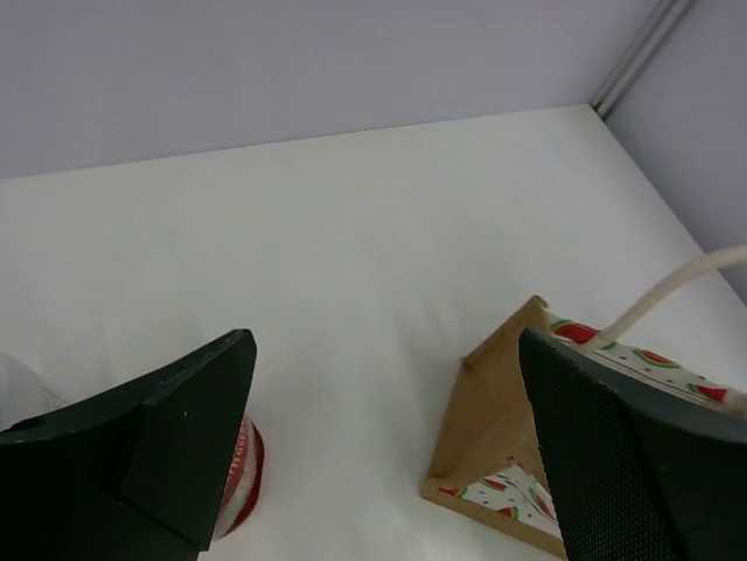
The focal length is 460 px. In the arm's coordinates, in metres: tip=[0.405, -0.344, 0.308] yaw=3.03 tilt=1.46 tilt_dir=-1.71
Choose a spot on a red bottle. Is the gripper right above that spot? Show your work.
Red bottle: pixel (242, 473)
Where the gripper would land: (318, 486)
Error right in the picture ≈ -0.055 m
Error up in the picture ≈ -0.010 m, ignoring height (the point only appears above the landing spot because of the viewpoint)
Picture right, in the arm's axes = (cos(yaw), sin(yaw)) = (cos(3.03), sin(3.03)) = (-0.994, 0.111)
Picture up, in the arm's axes = (-sin(yaw), cos(yaw)) = (-0.111, -0.994)
Move = error right × picture right + error up × picture up = -0.055 × (-0.994, 0.111) + (-0.010) × (-0.111, -0.994) = (0.056, 0.004) m
Goal = tip + move = (0.405, -0.344) + (0.056, 0.004) = (0.461, -0.340) m
Length of the move = √(0.056² + 0.004²) = 0.056 m
Lined up (within 0.02 m)? 0.056 ≥ 0.02, so no
